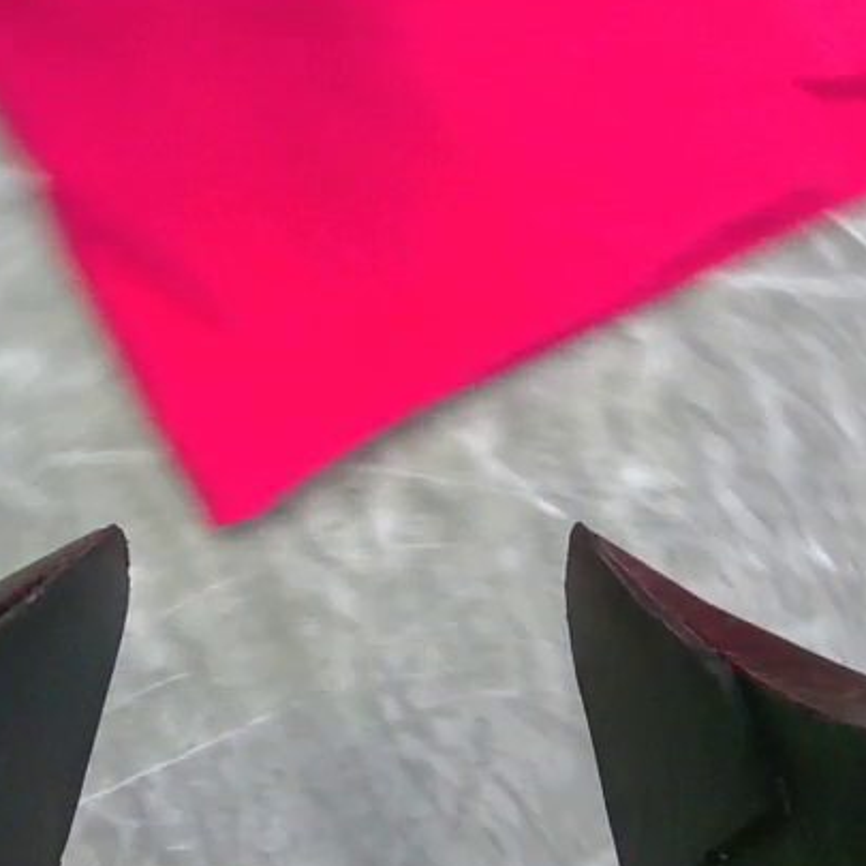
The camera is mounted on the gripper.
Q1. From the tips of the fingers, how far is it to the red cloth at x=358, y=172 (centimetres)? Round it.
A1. About 14 centimetres

